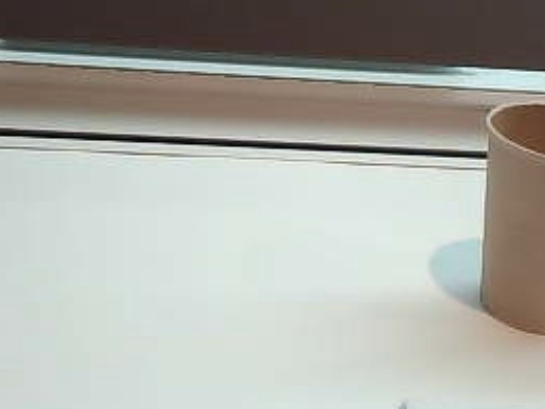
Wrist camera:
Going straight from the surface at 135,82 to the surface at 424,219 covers 270mm.
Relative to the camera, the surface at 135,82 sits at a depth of 707mm.
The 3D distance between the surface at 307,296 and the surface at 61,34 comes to 345mm.
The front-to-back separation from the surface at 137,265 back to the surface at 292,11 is 224mm.
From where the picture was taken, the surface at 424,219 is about 540mm away.
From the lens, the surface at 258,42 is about 712mm away.
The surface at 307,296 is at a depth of 458mm.
